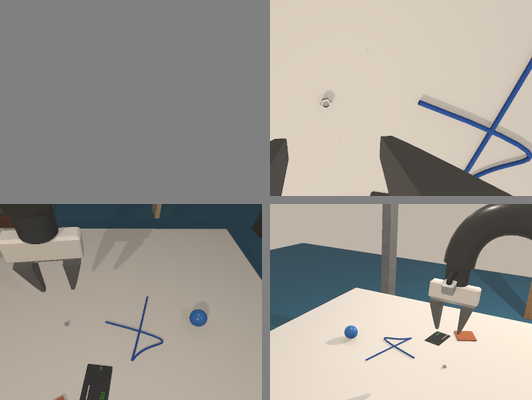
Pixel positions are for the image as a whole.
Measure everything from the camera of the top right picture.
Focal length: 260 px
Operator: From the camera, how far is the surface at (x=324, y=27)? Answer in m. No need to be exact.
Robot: Somewhere near 0.23 m.
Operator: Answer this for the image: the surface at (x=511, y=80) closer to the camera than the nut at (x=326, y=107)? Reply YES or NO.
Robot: NO.
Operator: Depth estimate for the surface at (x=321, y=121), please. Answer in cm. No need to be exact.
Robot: That's 25 cm.
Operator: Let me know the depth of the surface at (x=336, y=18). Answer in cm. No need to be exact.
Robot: The surface at (x=336, y=18) sits about 23 cm away.
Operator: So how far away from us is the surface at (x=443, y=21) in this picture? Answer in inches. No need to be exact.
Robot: Its depth is about 10 in.
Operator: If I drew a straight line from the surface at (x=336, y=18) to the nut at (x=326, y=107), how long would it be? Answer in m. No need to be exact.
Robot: approx 0.08 m
